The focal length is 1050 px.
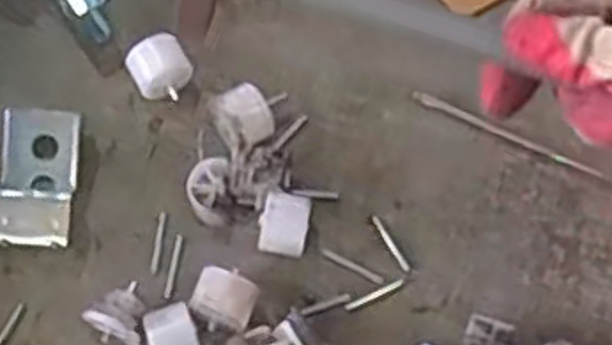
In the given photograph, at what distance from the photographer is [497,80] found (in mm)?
448

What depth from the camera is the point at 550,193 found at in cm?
64.7

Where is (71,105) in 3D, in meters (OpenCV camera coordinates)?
(-0.142, -0.040, 0.628)

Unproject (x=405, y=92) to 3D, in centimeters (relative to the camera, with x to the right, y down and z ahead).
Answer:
(6.2, -5.0, 65.8)

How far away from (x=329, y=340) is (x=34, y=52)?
0.26 m

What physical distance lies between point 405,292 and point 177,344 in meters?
0.14

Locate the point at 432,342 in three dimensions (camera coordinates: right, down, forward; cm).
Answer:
(7.2, 9.6, 60.8)

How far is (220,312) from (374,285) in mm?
95

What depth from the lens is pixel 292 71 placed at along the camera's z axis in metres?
0.66

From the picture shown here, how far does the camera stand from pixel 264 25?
0.65 metres

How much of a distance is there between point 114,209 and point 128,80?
8.4 cm

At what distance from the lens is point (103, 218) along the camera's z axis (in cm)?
61.5

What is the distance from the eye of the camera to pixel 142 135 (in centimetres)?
63.4

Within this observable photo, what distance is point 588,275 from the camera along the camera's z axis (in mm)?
632

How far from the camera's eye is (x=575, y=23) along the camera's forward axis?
1.388 ft

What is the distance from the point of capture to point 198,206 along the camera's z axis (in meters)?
0.61

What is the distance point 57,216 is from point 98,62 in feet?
0.37

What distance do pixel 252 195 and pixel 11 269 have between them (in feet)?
0.48
